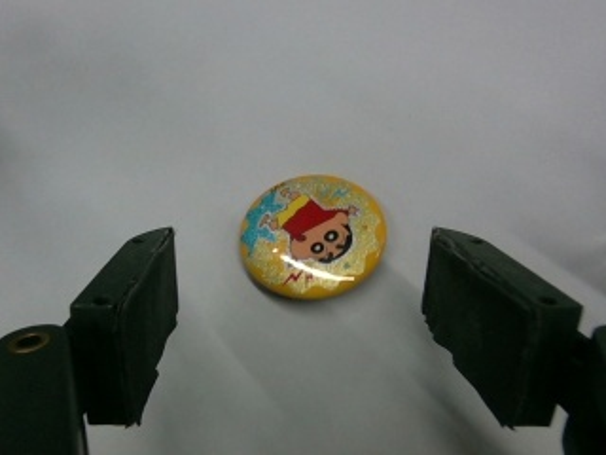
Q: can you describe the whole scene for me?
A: a pale, whitish surface fills most of the view, with a glossy yellow disc sitting near the middle. the disc has a cartoon character in a red and yellow hat printed on it. black gripper fingers reach in from the left and right sides.
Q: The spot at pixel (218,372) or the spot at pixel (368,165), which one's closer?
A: spot at pixel (218,372)
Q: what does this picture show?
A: a small round shiny badge with a cartoon face on it, lying on a plain white surface between two dark gripper fingers.
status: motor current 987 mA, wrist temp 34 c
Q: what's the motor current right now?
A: the motor current is 987 mA.
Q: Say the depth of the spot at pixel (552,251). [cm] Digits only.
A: 13
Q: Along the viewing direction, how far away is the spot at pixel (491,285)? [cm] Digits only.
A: 7
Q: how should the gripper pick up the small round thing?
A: gently, by its edges
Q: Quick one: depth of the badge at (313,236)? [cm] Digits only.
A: 12
